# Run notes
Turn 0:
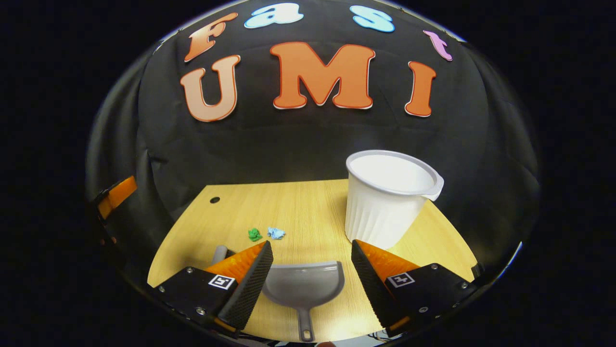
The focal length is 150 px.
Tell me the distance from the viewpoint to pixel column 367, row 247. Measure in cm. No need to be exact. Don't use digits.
Eleven centimetres.

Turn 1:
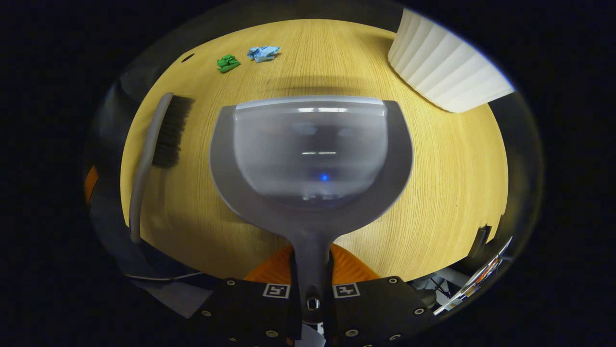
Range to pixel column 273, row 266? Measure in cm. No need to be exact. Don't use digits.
Nine centimetres.

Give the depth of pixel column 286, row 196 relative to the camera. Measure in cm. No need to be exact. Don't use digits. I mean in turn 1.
Fifteen centimetres.

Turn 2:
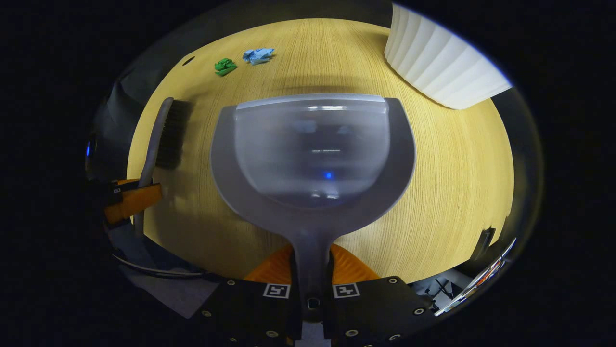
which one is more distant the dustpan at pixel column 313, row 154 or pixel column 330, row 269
The dustpan at pixel column 313, row 154.

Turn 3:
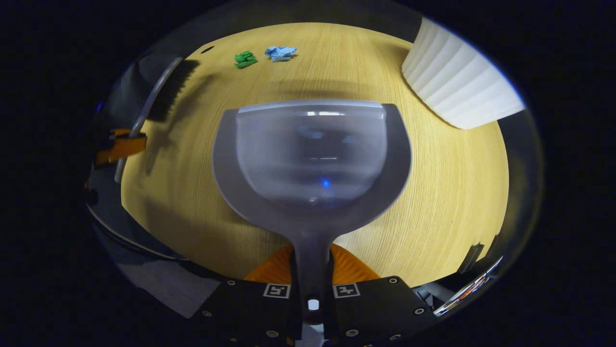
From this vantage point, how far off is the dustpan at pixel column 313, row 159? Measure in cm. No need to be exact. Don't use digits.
Fifteen centimetres.

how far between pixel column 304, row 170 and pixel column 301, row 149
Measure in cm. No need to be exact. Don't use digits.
Three centimetres.

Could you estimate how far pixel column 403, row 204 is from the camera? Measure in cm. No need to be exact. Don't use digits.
Fifteen centimetres.

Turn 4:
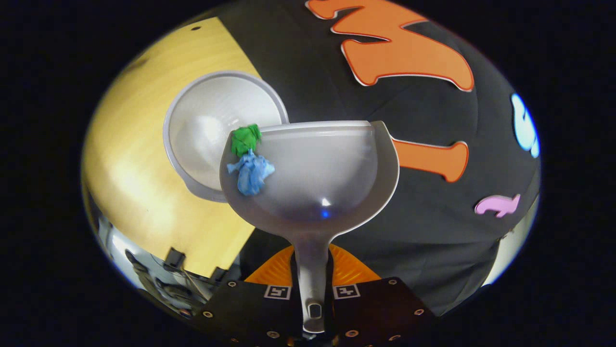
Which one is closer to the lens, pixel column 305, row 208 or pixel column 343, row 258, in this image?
Pixel column 343, row 258.

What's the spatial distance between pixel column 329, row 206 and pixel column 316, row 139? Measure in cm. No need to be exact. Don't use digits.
Nine centimetres.

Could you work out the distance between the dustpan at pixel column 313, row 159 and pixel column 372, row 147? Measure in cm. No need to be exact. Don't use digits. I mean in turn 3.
Seven centimetres.

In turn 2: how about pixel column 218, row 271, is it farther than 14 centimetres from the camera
Yes.

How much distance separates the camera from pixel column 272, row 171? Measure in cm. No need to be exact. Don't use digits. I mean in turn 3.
Fifteen centimetres.

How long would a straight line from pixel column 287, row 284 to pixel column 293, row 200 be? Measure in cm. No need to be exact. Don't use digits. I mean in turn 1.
Ten centimetres.

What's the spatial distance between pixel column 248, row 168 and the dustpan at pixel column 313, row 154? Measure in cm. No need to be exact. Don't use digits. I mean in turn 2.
Seven centimetres.

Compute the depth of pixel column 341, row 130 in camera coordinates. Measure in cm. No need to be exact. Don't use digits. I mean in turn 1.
Fourteen centimetres.

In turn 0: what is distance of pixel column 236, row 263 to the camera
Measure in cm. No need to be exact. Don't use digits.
Nine centimetres.

